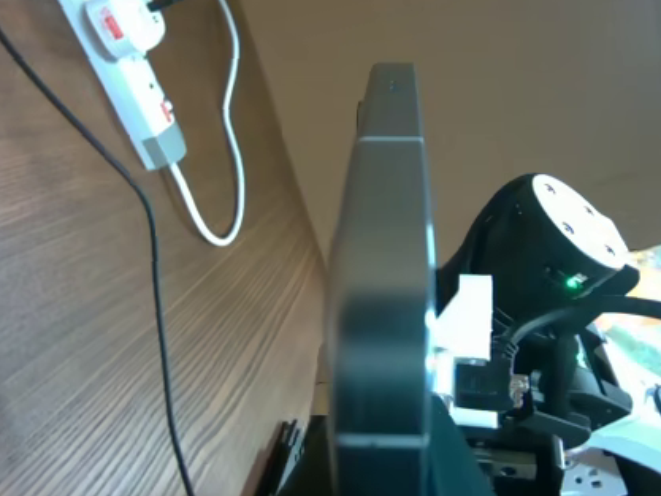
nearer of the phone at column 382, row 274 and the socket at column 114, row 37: phone
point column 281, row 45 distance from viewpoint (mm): 853
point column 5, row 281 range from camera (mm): 330
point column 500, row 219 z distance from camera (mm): 228
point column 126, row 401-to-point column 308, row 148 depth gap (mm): 511
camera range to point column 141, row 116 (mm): 472
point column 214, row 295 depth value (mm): 562
